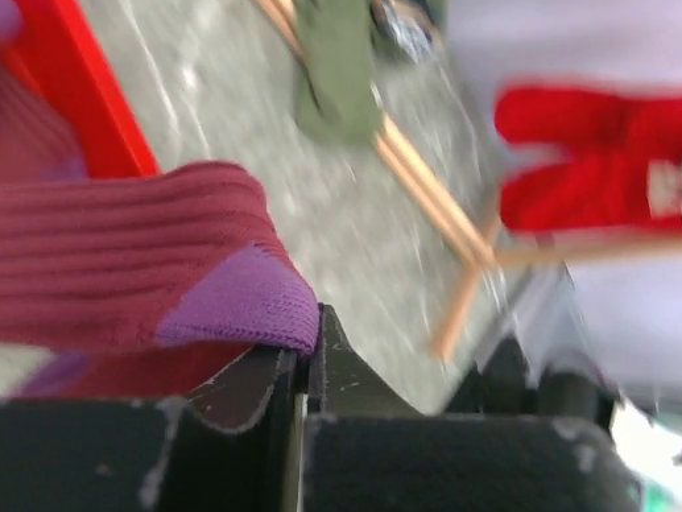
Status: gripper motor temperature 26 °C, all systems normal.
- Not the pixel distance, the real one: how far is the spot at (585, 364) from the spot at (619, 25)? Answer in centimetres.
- 51.5 cm.
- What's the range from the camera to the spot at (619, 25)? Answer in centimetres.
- 56.0 cm.
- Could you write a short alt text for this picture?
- A gripper holds a ribbed maroon and purple knitted item above a grey surface, with green and red fabric hanging on wooden rods nearby.
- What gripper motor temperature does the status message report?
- The status message reports a gripper motor temperature of 26 °C.
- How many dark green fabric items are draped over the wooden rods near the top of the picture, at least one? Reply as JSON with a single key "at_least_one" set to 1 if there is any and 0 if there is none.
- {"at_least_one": 1}
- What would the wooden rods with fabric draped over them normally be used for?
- Hanging laundry to dry
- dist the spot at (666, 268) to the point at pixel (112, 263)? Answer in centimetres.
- 77.5 cm.
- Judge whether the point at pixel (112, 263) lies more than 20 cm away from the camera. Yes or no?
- No.
